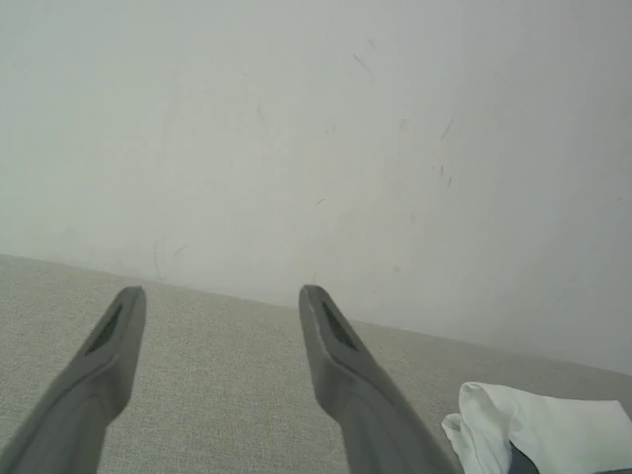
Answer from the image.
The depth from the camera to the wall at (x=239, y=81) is 529 mm.
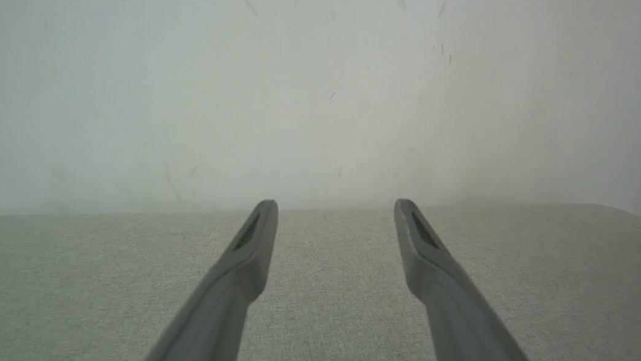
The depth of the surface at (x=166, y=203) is 487 mm.
